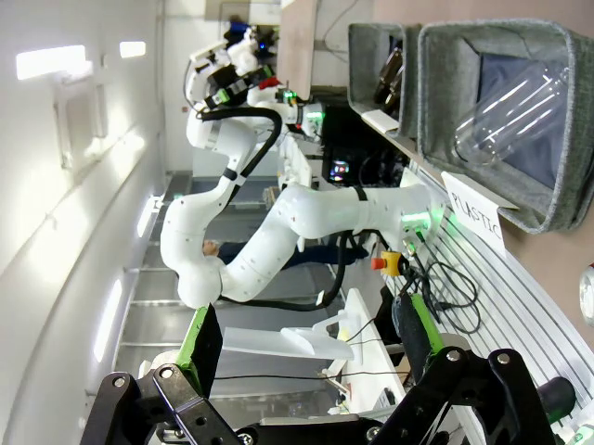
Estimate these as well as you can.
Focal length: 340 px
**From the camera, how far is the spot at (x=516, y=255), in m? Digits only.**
0.41

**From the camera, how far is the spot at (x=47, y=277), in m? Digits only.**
2.21

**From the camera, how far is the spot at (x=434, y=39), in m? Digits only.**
0.43

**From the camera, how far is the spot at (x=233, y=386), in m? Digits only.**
3.30

